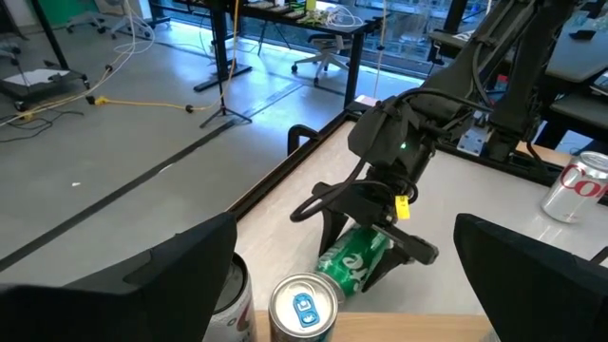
Query: Determine whether the spot at x=427, y=271 or the spot at x=160, y=210 is closer to the camera.
Result: Closer: the spot at x=427, y=271
Query: Determine whether the spot at x=579, y=31 or the spot at x=563, y=73 is closer to the camera.
Result: Closer: the spot at x=563, y=73
Query: Determine whether the spot at x=64, y=216 or the spot at x=275, y=39 is closer to the camera.
Result: Closer: the spot at x=64, y=216
Query: Range to the spot at x=98, y=148?
Result: Approximately 2.07 m.
Query: How far apart, point to point, are the spot at x=64, y=216 and the spot at x=98, y=148?
Result: I'd say 0.64 m.
